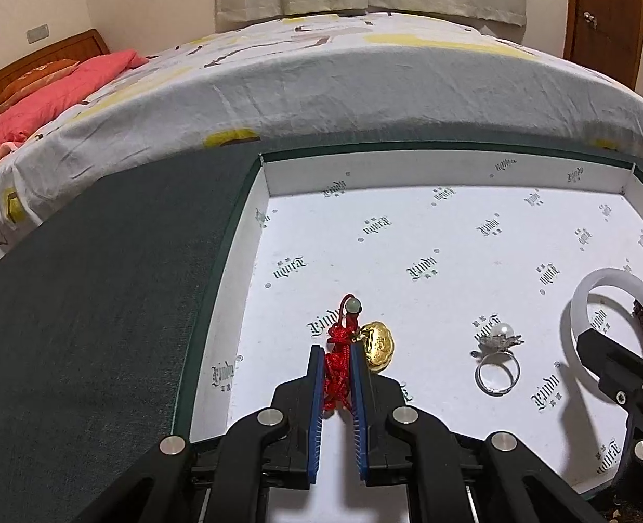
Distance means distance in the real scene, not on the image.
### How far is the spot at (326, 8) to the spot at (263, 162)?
159.1 centimeters

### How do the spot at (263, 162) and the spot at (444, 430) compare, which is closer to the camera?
the spot at (444, 430)

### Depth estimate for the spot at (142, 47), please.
138.3 centimeters

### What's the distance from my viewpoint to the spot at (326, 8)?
123.7 centimeters

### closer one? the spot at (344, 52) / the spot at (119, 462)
the spot at (119, 462)

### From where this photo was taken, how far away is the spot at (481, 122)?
34.6 centimeters

